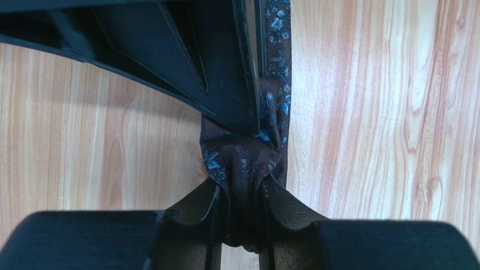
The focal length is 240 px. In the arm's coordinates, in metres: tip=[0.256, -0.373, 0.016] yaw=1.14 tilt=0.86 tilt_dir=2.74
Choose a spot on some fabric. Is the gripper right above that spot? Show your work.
Fabric: at (244, 158)
Going straight down, the gripper lands at: (242, 168)
Gap right in the image ~ 0.003 m
Gap up in the image ~ 0.010 m
Image right, in the arm's axes = (cos(yaw), sin(yaw)) = (cos(1.14), sin(1.14)) = (0.418, 0.909)
Image up, in the arm's axes = (-sin(yaw), cos(yaw)) = (-0.909, 0.418)
Move = gap right * image right + gap up * image up = 0.003 * (0.418, 0.909) + 0.010 * (-0.909, 0.418) = (-0.008, 0.007) m
Goal = tip + move = (0.256, -0.373) + (-0.008, 0.007) = (0.248, -0.366) m
Distance to move = sqrt((-0.008)**2 + 0.007**2) = 0.011 m
Lined up (within 0.02 m)? 0.011 < 0.02, so yes
